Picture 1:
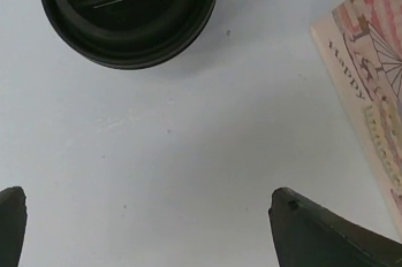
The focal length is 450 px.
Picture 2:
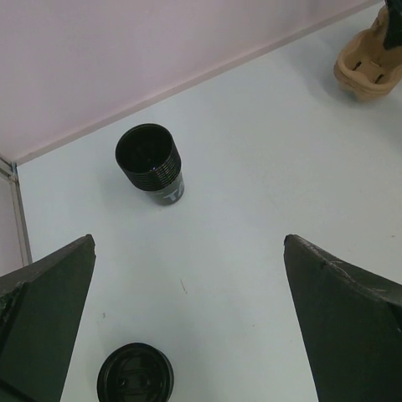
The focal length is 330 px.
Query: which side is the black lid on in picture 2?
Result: left
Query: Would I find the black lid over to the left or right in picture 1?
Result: left
